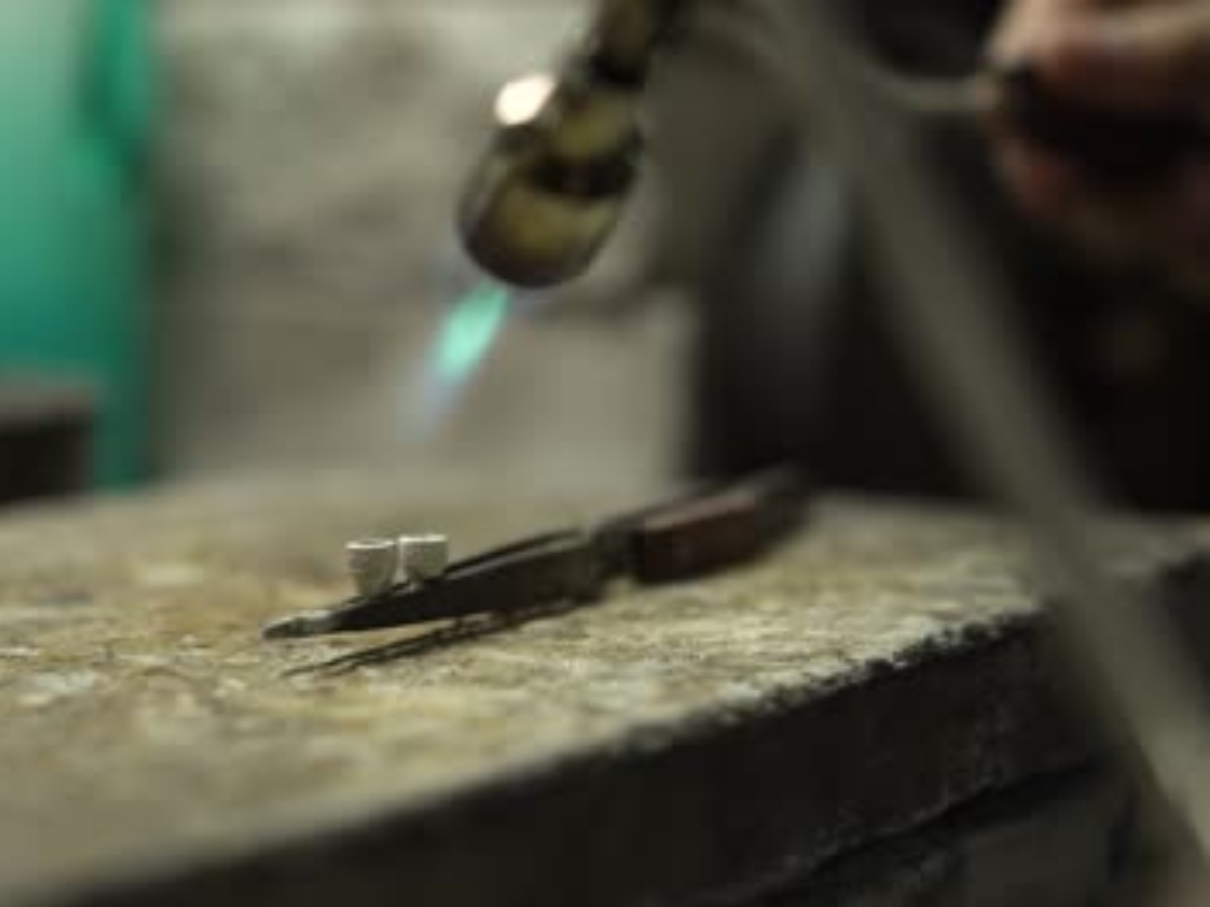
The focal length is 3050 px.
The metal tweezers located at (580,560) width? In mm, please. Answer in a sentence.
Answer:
Side to side, the width of the metal tweezers located at (580,560) is about 17 millimeters.
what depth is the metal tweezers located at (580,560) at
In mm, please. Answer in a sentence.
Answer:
The metal tweezers located at (580,560) has a depth from the camera of 706 millimeters.
